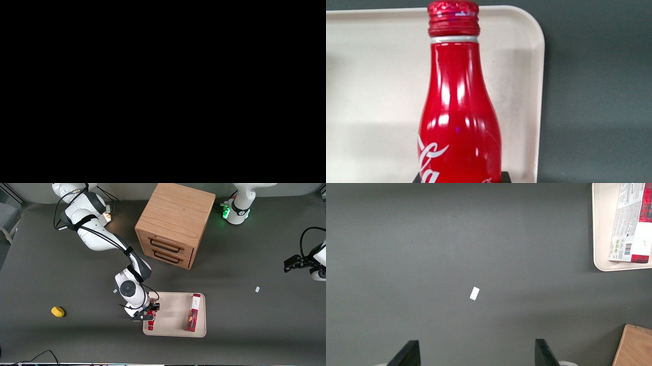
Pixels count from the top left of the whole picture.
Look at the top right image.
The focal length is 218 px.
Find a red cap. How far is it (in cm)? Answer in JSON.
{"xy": [453, 12], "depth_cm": 9.7}
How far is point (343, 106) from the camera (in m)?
0.220
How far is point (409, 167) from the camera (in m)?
0.208
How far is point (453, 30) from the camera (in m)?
0.099
